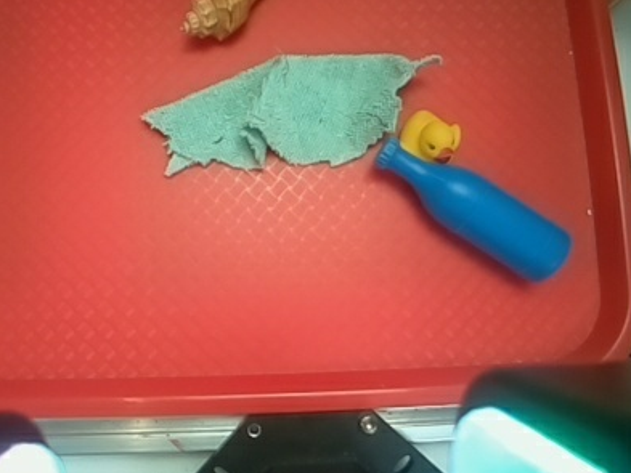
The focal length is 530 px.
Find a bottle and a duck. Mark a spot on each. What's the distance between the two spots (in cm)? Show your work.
Bottle: pixel (482, 214), depth ≈ 27.7 cm
Duck: pixel (431, 137), depth ≈ 29.4 cm
Difference across the image ≈ 5.0 cm
Depth difference = 29.4 − 27.7 = 1.7 cm
Straight-line distance = √(difference across the image² + depth difference²) = √(5.0² + 1.7²) = 5.3 cm
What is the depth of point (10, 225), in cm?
30.5
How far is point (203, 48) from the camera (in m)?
0.314
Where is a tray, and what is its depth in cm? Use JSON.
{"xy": [98, 334], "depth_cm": 30.0}
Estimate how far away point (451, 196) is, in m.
0.279
